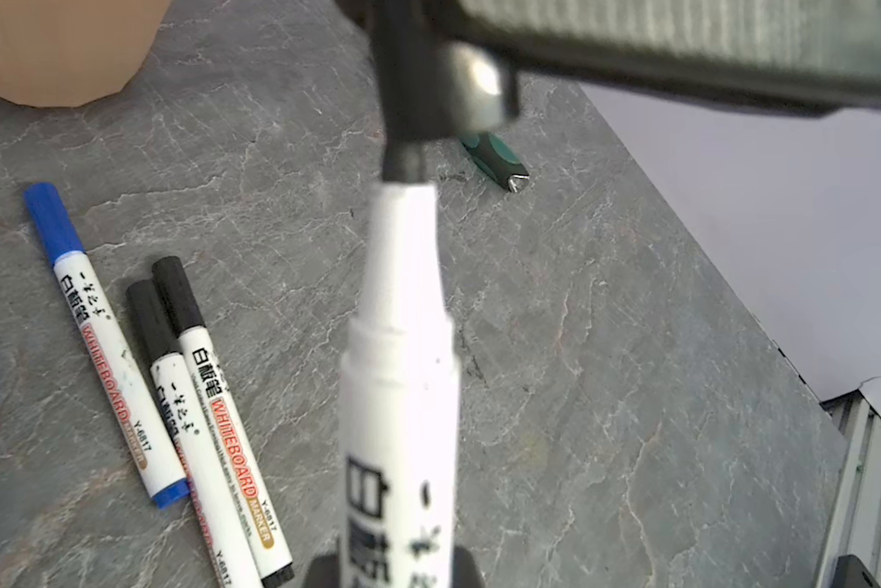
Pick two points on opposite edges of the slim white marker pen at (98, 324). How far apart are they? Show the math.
Real size ≈ 13.7 cm
Endpoints: (39, 184), (174, 502)
Size in pixels = √((174 − 39)² + (502 − 184)²) = 345 px
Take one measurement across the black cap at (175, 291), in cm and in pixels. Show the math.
Real size ≈ 3.2 cm
Endpoints: (162, 257), (190, 327)
Size in pixels = √((190 − 162)² + (327 − 257)²) = 75 px
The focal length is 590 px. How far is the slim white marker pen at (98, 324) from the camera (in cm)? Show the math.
Distance from the camera = focal length × real size / size in pixels = 590 × 13.7 / 345 = 23.4 cm
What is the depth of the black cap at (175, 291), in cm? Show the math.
Distance from the camera = focal length × real size / size in pixels = 590 × 3.2 / 75 = 25.2 cm
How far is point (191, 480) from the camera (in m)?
0.227
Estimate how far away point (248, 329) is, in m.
0.282
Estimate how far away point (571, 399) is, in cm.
37.4
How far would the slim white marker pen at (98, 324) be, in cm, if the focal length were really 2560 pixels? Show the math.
Distance from the camera = focal length × real size / size in pixels = 2560 × 13.7 / 345 = 101.7 cm
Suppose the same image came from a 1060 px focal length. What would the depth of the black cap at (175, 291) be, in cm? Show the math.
Distance from the camera = focal length × real size / size in pixels = 1060 × 3.2 / 75 = 45.2 cm
